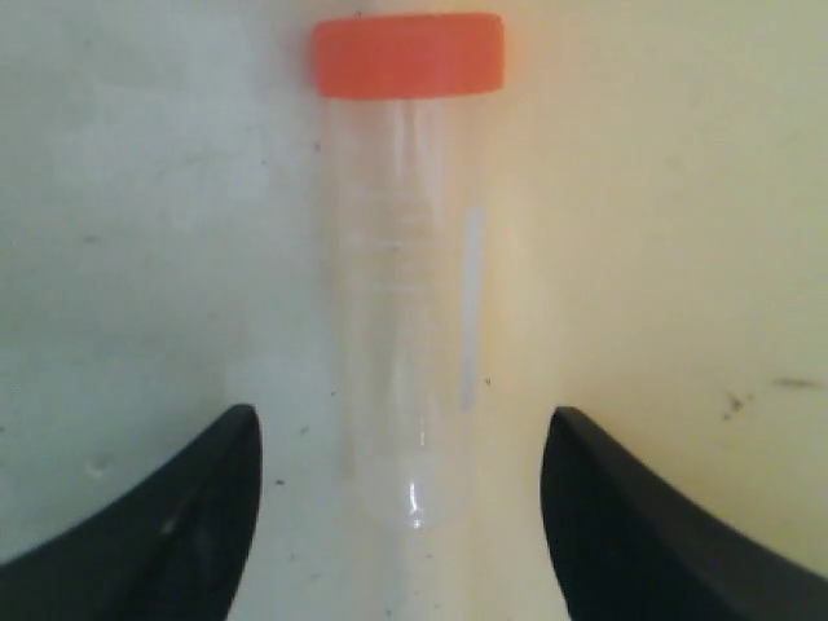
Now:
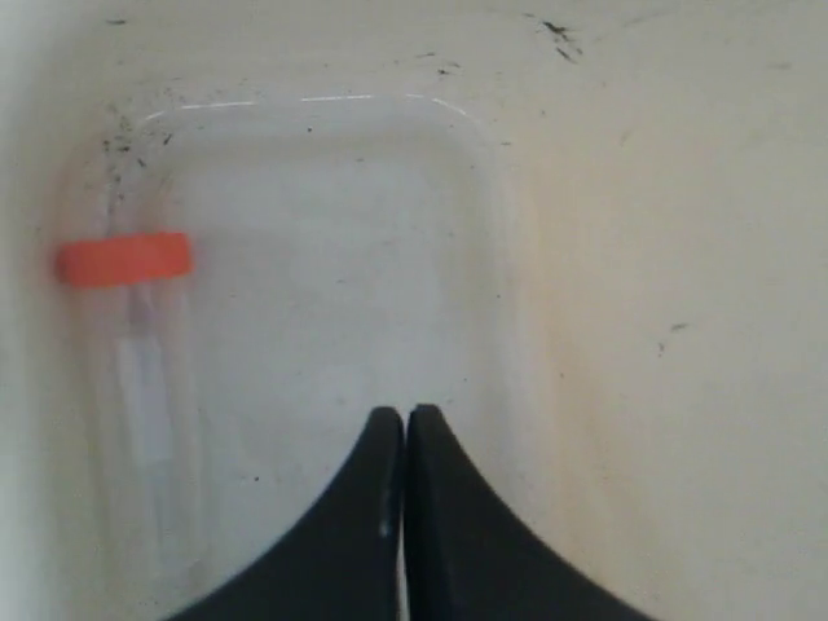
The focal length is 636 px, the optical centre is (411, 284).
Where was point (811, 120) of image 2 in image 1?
out of view
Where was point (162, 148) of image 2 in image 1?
out of view
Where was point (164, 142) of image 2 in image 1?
out of view
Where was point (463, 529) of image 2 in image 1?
on the gripper
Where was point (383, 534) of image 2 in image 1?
on the gripper
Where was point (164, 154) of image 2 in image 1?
out of view
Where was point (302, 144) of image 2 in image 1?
out of view
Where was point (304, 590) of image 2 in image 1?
on the gripper
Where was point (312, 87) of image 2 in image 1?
out of view
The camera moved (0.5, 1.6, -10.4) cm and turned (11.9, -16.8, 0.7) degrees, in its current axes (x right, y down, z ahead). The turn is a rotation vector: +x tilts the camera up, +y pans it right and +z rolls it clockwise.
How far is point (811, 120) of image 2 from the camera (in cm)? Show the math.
Match in image 1: out of view, so can't triangulate
Depth ≈ 27.0 cm
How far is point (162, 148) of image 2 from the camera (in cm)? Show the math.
Match in image 1: out of view, so can't triangulate
Depth ≈ 20.6 cm
